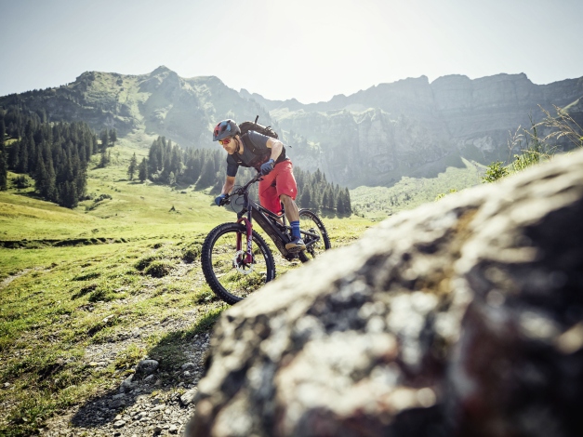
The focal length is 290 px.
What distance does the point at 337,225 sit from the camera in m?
25.6

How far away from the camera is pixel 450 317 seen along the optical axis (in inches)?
45.1

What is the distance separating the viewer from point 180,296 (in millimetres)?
8866

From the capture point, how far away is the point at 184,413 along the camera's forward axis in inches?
156

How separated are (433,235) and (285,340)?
38.2 inches

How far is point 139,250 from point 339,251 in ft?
69.1

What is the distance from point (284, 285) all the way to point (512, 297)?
1.36 meters

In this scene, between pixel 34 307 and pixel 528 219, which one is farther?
pixel 34 307

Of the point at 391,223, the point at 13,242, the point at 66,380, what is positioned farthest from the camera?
the point at 13,242

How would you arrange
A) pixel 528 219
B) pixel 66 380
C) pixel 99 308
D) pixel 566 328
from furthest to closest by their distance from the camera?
pixel 99 308
pixel 66 380
pixel 528 219
pixel 566 328

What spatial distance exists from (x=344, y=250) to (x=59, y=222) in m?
77.8

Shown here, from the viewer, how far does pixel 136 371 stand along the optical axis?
203 inches

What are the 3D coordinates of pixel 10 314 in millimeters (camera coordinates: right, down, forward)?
(-10565, 3638, 11274)

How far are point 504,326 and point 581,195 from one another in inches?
22.5

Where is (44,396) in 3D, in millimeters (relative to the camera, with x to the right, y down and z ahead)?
(-4273, 3088, 5154)

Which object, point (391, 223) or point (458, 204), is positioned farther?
point (391, 223)

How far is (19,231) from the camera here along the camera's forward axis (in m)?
44.9

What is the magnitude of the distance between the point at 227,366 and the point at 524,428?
135cm

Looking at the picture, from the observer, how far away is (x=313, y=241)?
931 centimetres

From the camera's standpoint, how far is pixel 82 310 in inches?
388

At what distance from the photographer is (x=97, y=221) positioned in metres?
75.5

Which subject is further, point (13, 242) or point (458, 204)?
point (13, 242)

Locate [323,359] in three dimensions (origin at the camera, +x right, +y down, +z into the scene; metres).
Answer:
(0.14, 0.64, 1.29)
